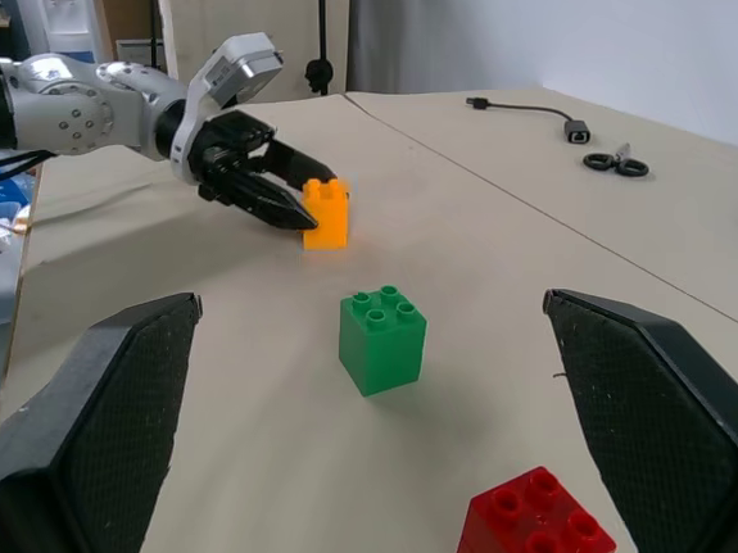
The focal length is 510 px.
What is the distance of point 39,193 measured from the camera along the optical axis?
16.57 inches

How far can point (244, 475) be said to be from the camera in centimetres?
20.5

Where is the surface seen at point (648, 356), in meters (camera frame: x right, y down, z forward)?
(0.040, 0.011, 0.073)

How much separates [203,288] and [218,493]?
15.1 cm

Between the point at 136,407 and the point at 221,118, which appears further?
the point at 221,118

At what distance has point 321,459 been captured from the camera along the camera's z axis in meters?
0.215

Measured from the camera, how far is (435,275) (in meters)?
0.350

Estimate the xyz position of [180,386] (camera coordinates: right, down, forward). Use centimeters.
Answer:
(-3.5, 2.0, 9.2)

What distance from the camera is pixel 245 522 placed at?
0.617 ft

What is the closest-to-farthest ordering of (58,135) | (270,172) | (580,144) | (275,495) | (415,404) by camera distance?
(275,495) < (415,404) < (58,135) < (270,172) < (580,144)

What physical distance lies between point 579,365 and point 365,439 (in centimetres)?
15.1

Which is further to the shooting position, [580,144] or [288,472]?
[580,144]

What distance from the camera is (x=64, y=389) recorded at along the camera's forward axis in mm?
62

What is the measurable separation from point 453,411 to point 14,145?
12.73 inches

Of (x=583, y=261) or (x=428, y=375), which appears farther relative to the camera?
(x=583, y=261)

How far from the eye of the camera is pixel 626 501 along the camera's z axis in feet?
0.256

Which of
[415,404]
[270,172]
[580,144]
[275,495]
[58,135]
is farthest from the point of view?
[580,144]

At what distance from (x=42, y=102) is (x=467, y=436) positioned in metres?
0.330

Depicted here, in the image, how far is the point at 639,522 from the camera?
7.5 centimetres

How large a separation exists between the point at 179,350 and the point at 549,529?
12.9cm

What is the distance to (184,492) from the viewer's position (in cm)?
19.7

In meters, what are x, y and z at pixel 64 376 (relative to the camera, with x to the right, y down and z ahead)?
(-0.040, 0.013, 0.065)

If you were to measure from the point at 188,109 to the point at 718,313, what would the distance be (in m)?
0.378
